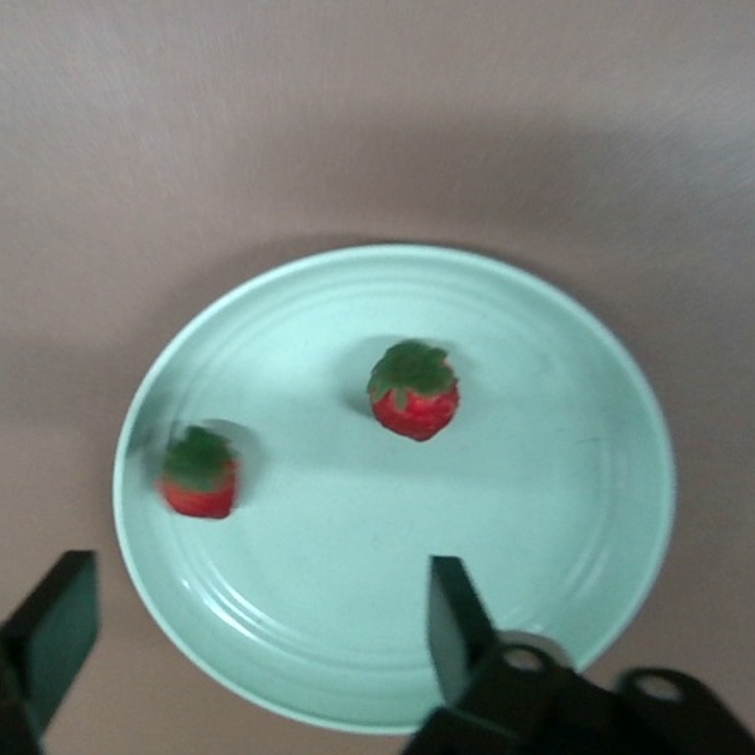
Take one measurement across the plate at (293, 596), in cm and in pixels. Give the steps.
Real size ≈ 19.7 cm
Edges: (132, 578), (648, 386)
Size in the image = √((648 - 132)² + (578 - 386)²) = 551 px
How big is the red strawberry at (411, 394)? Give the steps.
Real size ≈ 3.2 cm
Edges: (399, 434), (428, 346)
Size in the image = √((428 - 399)² + (434 - 346)²) = 93 px
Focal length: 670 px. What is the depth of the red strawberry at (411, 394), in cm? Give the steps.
Depth = focal length × real size / size in the image = 670 × 3.2 / 93 = 23.1 cm
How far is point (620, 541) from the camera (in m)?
0.244
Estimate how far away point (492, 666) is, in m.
0.108
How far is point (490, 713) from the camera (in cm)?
9.1
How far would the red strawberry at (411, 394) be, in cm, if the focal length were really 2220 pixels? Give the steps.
Depth = focal length × real size / size in the image = 2220 × 3.2 / 93 = 76.4 cm
